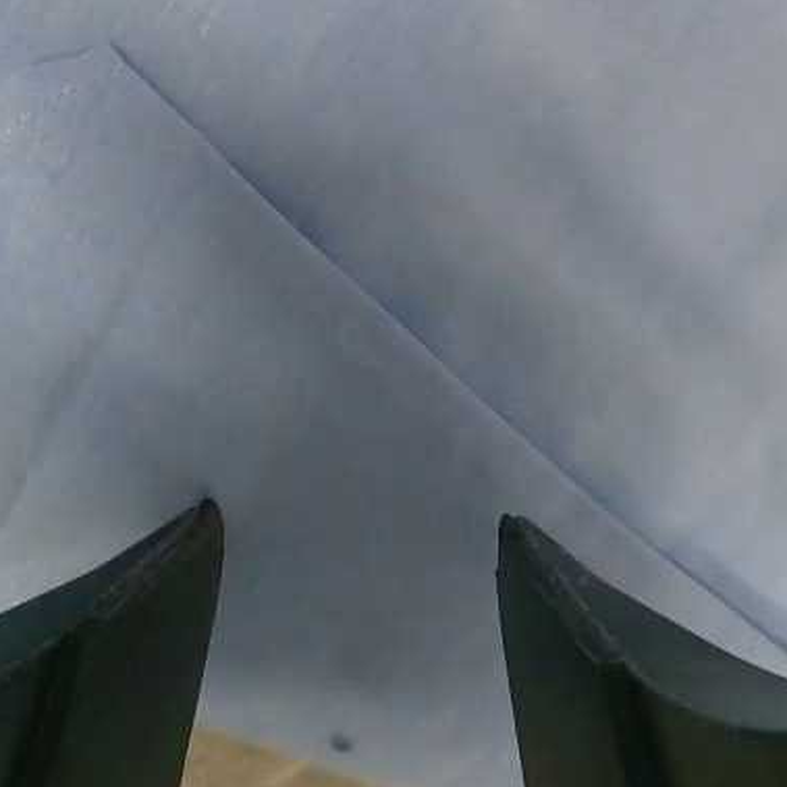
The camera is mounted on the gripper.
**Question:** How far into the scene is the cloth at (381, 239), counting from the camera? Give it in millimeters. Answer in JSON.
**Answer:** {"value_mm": 139}

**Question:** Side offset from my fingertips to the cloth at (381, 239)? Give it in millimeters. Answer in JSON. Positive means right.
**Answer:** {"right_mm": 4}

